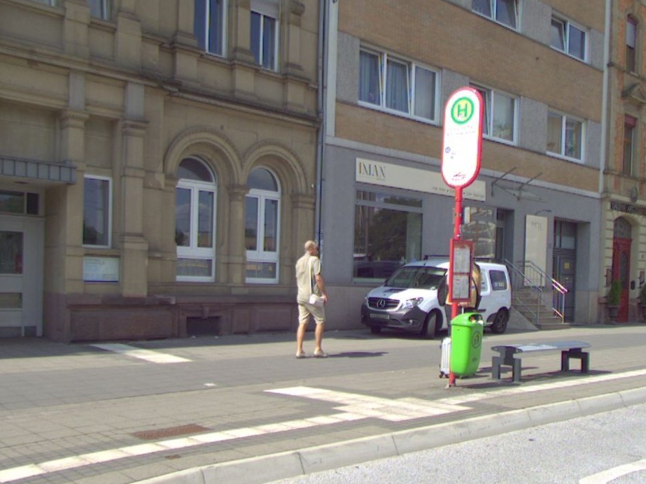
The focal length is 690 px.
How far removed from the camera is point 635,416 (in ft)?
24.6

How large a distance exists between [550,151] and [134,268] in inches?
615

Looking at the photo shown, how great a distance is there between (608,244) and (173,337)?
59.2 feet

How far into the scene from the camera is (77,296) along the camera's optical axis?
39.7 ft

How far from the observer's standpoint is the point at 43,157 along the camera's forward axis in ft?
40.7

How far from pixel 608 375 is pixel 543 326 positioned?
10.3 meters

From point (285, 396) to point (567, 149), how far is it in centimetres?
1973

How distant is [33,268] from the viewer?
12860 mm

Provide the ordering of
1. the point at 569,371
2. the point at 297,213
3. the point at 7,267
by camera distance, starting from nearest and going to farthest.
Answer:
the point at 569,371
the point at 7,267
the point at 297,213

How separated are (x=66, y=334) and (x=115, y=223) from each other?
2215 millimetres

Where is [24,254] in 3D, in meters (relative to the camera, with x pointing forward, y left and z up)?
(12.77, 5.53, -0.22)

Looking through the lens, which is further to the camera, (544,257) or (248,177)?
(544,257)

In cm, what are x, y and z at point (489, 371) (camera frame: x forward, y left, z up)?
(1003, -242, -181)

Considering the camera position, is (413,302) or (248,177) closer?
(413,302)

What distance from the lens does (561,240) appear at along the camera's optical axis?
2480 centimetres

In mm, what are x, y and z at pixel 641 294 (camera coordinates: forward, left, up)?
(27281, -12432, -1981)

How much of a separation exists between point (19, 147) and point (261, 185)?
6.67m

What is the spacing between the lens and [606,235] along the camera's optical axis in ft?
85.1

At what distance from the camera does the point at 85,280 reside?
1237 cm

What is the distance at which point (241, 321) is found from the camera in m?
14.8

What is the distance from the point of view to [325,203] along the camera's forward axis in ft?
54.8

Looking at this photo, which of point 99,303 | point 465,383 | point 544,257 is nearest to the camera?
point 465,383

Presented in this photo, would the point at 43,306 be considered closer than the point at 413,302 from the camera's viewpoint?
Yes
